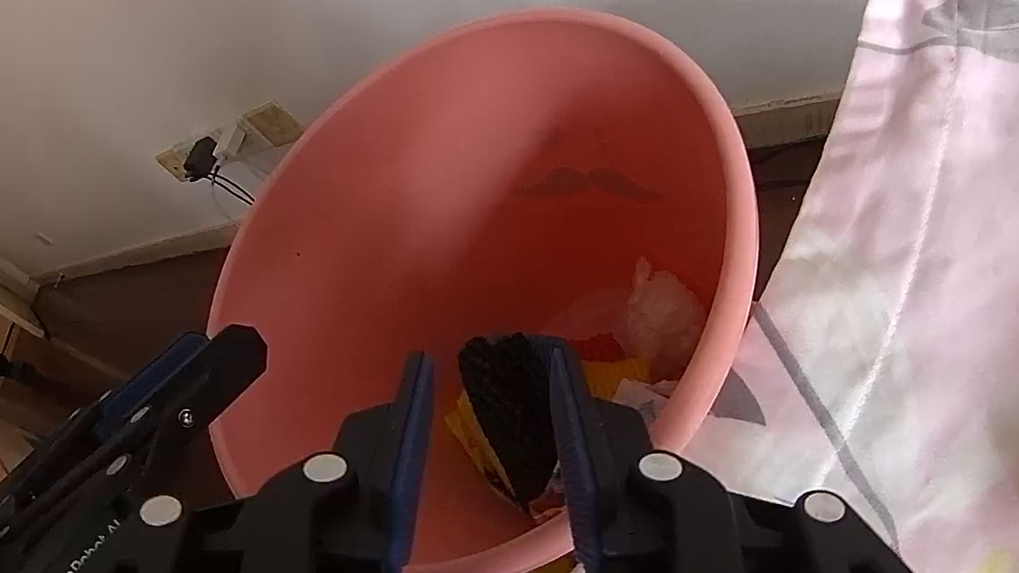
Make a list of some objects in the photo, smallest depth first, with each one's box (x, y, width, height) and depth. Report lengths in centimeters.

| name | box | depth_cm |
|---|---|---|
| yellow wrapper | [445, 358, 205, 150] | 31.2 |
| black power plug | [183, 135, 34, 47] | 87.9 |
| wall power socket | [155, 102, 148, 80] | 87.9 |

